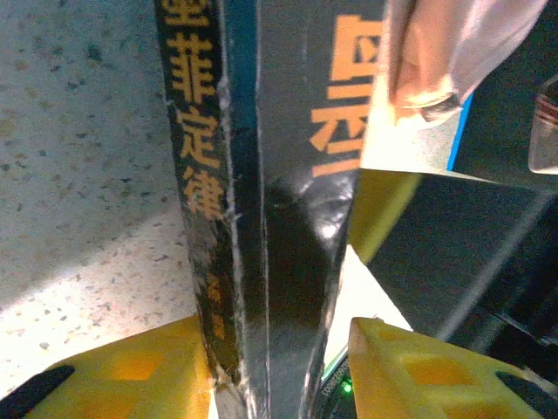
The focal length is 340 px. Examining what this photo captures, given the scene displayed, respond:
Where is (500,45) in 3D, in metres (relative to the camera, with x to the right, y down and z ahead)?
(0.169, -0.125, 0.257)

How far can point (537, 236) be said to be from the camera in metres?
0.101

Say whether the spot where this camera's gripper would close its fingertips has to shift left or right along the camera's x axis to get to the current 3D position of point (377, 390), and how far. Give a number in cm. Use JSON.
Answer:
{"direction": "right", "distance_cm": 1.9}

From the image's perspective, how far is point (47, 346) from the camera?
0.323 feet

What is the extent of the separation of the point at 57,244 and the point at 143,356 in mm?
43

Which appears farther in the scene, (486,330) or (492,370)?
(486,330)

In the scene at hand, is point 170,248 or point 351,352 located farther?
point 170,248

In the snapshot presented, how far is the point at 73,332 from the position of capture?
0.103 metres

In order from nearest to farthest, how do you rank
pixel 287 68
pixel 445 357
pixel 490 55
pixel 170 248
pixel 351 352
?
pixel 287 68, pixel 445 357, pixel 351 352, pixel 170 248, pixel 490 55

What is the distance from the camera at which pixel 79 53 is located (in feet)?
0.262

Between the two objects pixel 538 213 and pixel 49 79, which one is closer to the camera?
pixel 49 79

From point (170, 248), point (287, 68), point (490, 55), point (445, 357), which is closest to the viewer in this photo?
point (287, 68)

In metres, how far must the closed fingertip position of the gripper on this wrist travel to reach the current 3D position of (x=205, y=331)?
0.026

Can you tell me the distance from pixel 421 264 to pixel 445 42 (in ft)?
0.449

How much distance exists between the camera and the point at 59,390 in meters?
0.057

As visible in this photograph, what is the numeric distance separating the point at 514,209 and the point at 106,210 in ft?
0.391

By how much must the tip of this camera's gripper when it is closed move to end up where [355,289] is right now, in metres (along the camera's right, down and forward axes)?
(0.066, 0.036, 0.206)

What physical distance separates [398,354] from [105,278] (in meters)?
0.088

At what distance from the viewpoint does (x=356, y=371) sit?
0.281 feet

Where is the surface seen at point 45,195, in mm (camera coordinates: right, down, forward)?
(-59, -3, 85)

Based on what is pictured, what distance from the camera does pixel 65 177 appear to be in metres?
0.087

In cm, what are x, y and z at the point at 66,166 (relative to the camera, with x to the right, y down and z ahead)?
(-5.4, -1.1, 8.6)

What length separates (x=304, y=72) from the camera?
4.8 centimetres

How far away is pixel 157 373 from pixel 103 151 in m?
0.060

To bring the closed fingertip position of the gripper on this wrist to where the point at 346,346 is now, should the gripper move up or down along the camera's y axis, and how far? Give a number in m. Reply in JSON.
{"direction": "down", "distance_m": 0.109}

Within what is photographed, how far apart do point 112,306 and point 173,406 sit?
64 millimetres

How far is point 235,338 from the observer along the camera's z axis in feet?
0.211
